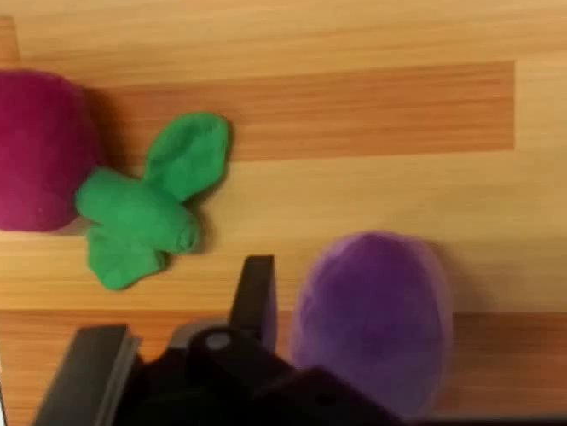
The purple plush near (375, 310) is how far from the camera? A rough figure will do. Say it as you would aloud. Nineteen centimetres
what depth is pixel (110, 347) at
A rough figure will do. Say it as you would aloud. Eleven centimetres
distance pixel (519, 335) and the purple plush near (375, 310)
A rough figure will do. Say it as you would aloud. Eight centimetres
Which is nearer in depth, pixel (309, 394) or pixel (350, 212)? Pixel (309, 394)
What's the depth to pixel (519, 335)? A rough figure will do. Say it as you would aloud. Twenty-three centimetres
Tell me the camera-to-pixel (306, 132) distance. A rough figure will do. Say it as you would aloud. Twenty-four centimetres
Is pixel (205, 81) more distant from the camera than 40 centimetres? No
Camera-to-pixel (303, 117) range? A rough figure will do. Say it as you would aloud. Twenty-four centimetres
